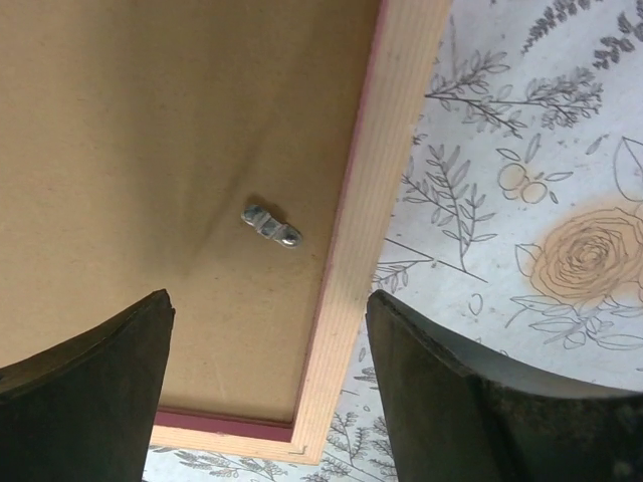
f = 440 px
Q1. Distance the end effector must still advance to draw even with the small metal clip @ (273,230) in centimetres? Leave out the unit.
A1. 2.4

